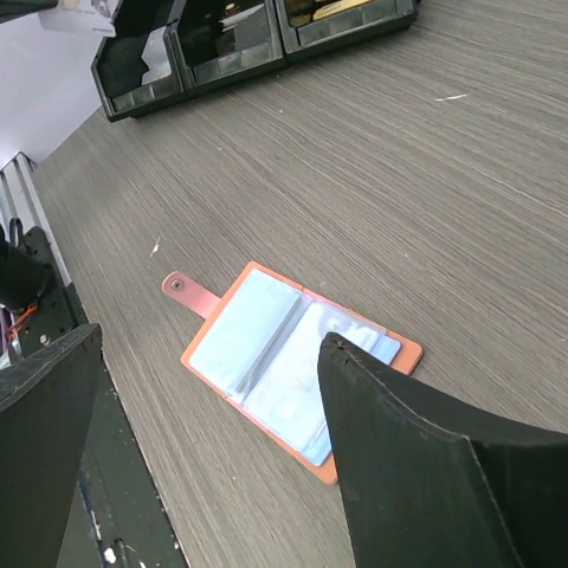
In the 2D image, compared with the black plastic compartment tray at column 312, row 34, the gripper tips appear lower.
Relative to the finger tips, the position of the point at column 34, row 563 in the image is lower.
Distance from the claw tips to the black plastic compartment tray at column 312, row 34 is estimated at 39.3 cm.
